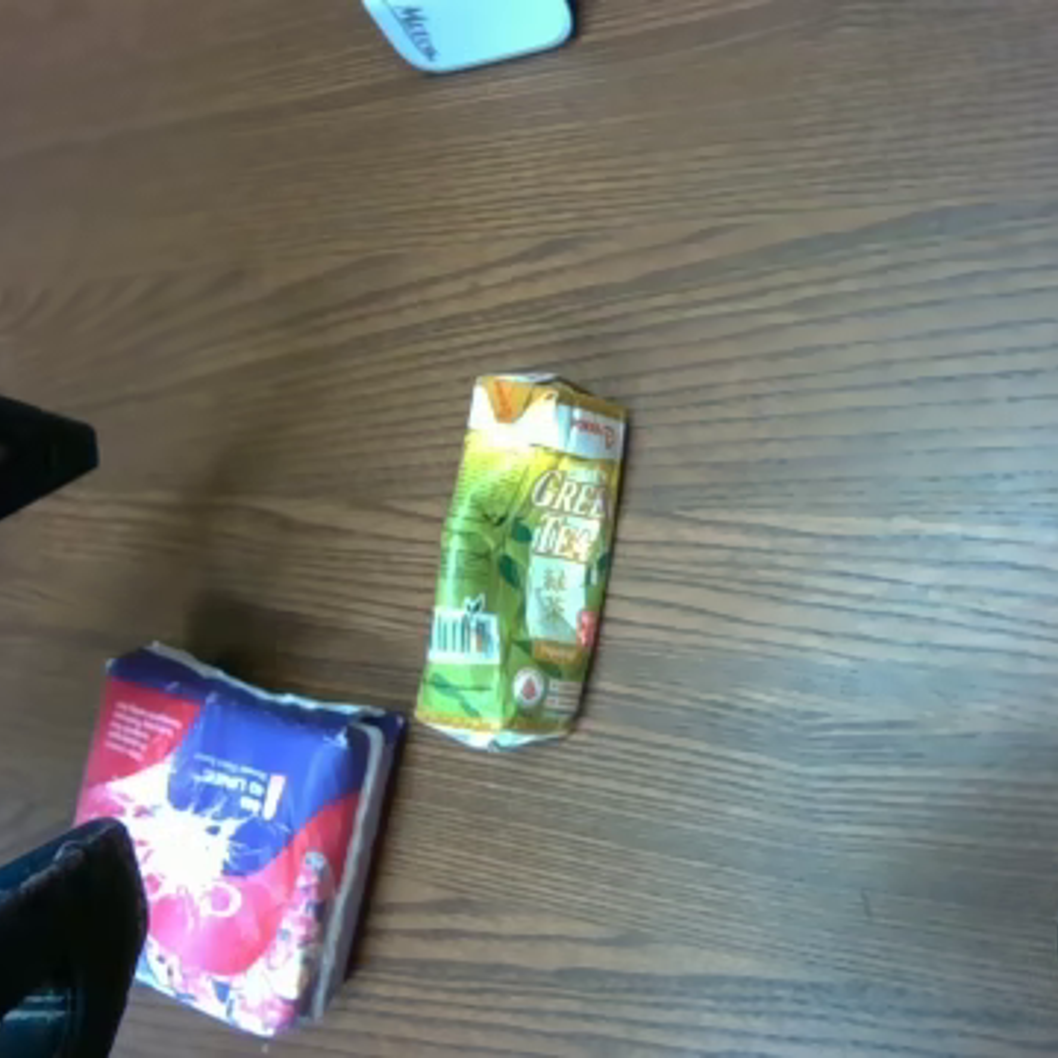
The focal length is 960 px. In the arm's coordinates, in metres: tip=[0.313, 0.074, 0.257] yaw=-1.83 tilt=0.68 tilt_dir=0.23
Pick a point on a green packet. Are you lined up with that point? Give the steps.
Green packet: at (524, 574)
Going straight down, the gripper lands at: (867, 732)
Gap right in the picture ≈ -0.118 m
Gap up in the picture ≈ 0.058 m
Picture right, in the arm's axes = (cos(yaw), sin(yaw)) = (cos(-1.83), sin(-1.83)) = (-0.256, -0.967)
Picture up, in the arm's axes = (-sin(yaw), cos(yaw)) = (0.967, -0.256)
Move = gap right · picture right + gap up · picture up = -0.118 · (-0.256, -0.967) + 0.058 · (0.967, -0.256) = (0.086, 0.099) m
Goal = tip + move = (0.313, 0.074) + (0.086, 0.099) = (0.399, 0.173) m
Distance to move = √(0.086² + 0.099²) = 0.131 m
Lined up (within 0.02 m)? 0.131 ≥ 0.02, so no
